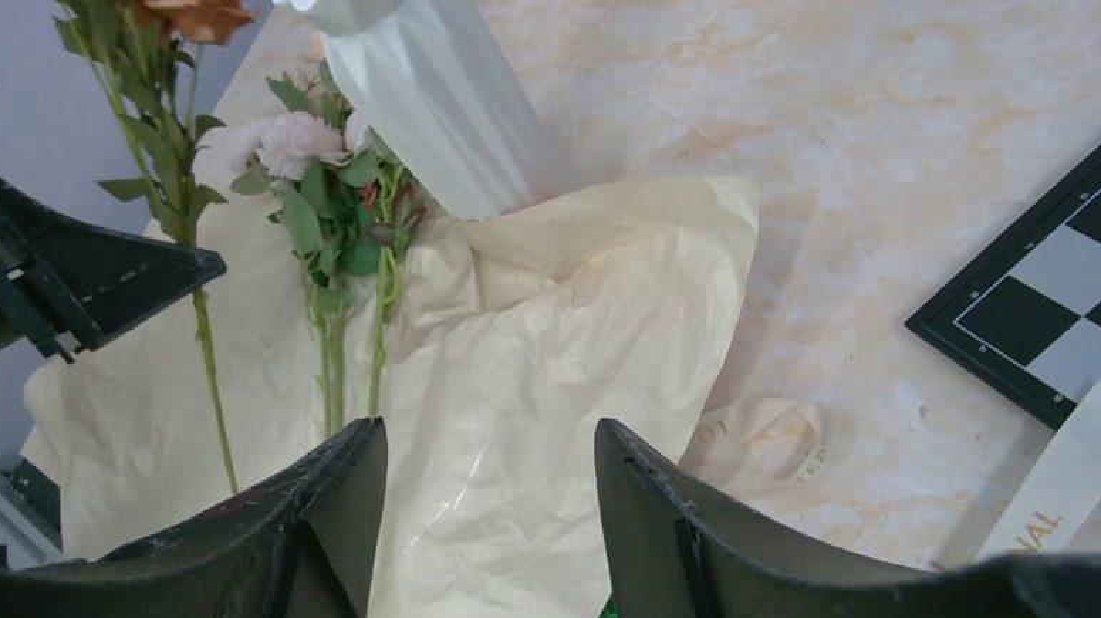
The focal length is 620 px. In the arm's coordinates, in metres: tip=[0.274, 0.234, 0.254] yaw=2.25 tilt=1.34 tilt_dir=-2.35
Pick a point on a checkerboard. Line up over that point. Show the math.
Checkerboard: at (1013, 318)
Going straight down, the gripper lands at: (662, 547)
Offset right in the picture ≈ 0.186 m
Offset up in the picture ≈ 0.095 m
Picture right, in the arm's axes = (cos(yaw), sin(yaw)) = (cos(2.25), sin(2.25)) = (-0.628, 0.778)
Picture up, in the arm's axes = (-sin(yaw), cos(yaw)) = (-0.778, -0.628)
Move = offset right * picture right + offset up * picture up = 0.186 * (-0.628, 0.778) + 0.095 * (-0.778, -0.628) = (-0.191, 0.085) m
New position = tip + move = (0.274, 0.234) + (-0.191, 0.085) = (0.083, 0.319) m
Length of the move = sqrt((-0.191)^2 + 0.085^2) = 0.209 m
Already lined up (within 0.02 m)? 0.209 >= 0.02, so no
